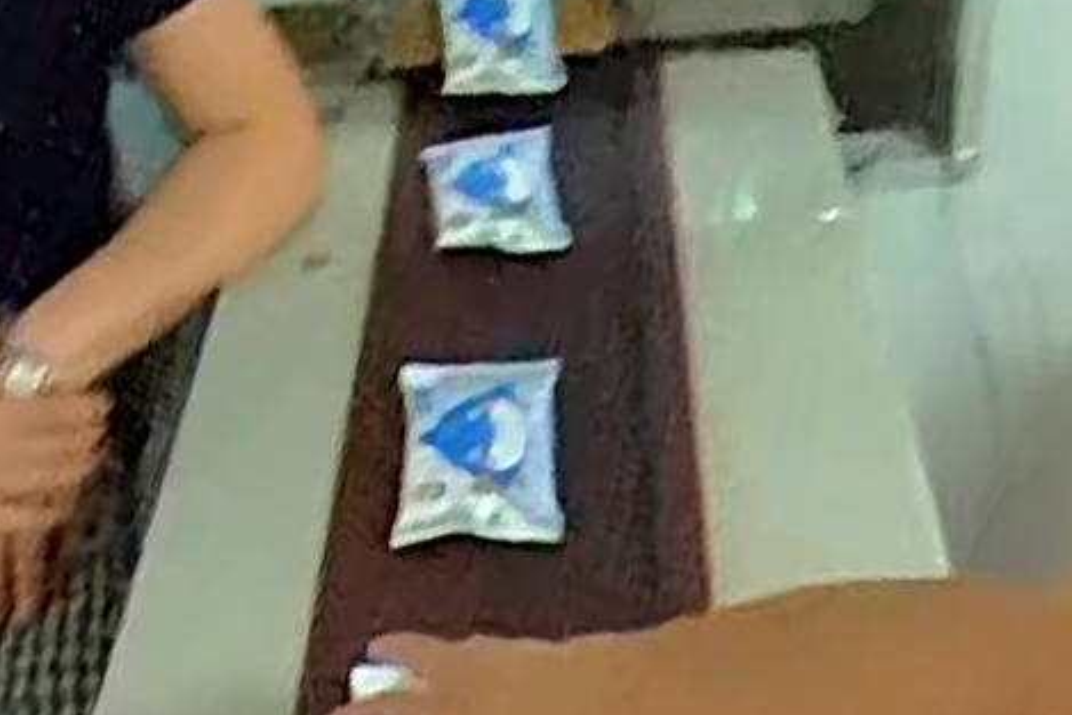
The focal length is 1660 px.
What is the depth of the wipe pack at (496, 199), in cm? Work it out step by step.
Opposite edges: (429, 208), (558, 188)
Actual size ≈ 8.4 cm
Size in pixels = sqrt((558 - 429)^2 + (208 - 188)^2) = 131 px
Depth = focal length * actual size / size in pixels = 1660 * 8.4 / 131 = 106.4 cm
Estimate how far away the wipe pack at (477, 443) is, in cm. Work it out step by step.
Opposite edges: (480, 361), (480, 541)
Actual size ≈ 9.6 cm
Size in pixels = 541 - 361 = 180 px
Depth = focal length * actual size / size in pixels = 1660 * 9.6 / 180 = 88.5 cm
